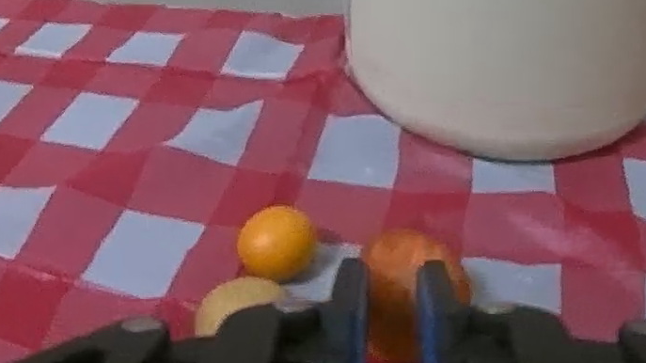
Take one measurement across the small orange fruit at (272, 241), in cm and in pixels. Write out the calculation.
Actual span ≈ 2.3 cm
Opposite edges: (239, 232), (317, 255)
Span in pixels = sqrt((317 - 239)^2 + (255 - 232)^2) = 81 px
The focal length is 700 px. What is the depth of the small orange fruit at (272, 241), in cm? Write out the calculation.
Distance = focal length * actual span / span in pixels = 700 * 2.3 / 81 = 19.9 cm
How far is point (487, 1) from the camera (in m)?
0.214
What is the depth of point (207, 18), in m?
0.334
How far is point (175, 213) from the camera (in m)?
0.220
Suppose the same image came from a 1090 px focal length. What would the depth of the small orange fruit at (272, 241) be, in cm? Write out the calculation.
Distance = focal length * actual span / span in pixels = 1090 * 2.3 / 81 = 31.0 cm
